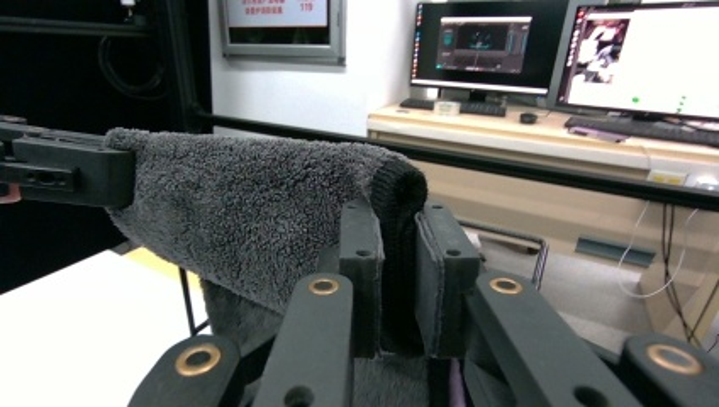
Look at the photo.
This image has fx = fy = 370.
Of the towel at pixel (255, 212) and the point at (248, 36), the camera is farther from the point at (248, 36).
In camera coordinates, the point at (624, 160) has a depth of 3.6ft.
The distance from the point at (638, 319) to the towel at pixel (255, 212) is 6.1ft.
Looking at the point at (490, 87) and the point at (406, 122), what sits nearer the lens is the point at (406, 122).
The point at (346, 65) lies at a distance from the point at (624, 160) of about 3.3ft.
